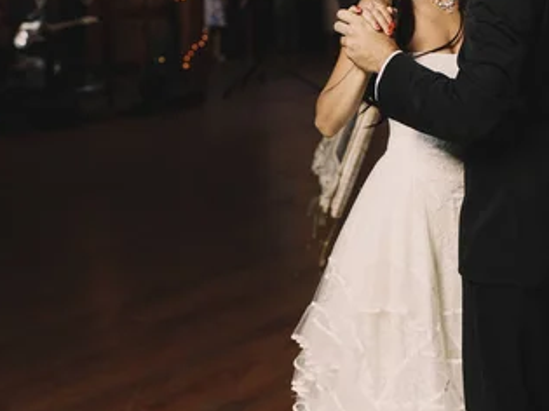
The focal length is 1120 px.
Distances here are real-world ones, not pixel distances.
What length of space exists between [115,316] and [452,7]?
6.79ft

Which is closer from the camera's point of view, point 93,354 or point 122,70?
point 93,354

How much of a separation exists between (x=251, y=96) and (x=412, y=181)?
25.2ft

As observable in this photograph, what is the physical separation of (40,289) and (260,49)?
7190mm

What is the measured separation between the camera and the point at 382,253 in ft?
6.87

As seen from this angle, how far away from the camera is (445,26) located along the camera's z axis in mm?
2129

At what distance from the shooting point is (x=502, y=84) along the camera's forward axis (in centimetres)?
155

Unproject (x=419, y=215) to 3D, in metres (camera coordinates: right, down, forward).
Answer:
(0.27, 0.02, 2.07)

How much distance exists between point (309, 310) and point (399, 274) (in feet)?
0.85

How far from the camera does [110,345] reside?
140 inches

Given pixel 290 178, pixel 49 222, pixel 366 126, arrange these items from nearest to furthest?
pixel 366 126 < pixel 49 222 < pixel 290 178

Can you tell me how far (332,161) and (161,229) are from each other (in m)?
0.83

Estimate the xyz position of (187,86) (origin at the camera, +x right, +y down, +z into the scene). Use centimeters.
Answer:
(-70, -96, 903)

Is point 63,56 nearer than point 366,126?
No

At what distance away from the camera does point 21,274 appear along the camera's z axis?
4.37m

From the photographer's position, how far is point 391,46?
5.68 feet

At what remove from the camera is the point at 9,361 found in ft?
11.3

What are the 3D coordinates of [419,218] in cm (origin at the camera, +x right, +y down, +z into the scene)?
(27, 2, 207)

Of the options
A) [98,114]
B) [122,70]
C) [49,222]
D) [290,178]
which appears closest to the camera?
[49,222]

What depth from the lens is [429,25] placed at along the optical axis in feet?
6.93

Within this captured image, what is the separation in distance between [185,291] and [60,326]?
534 mm

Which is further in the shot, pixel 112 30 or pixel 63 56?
pixel 112 30

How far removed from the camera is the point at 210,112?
8786mm
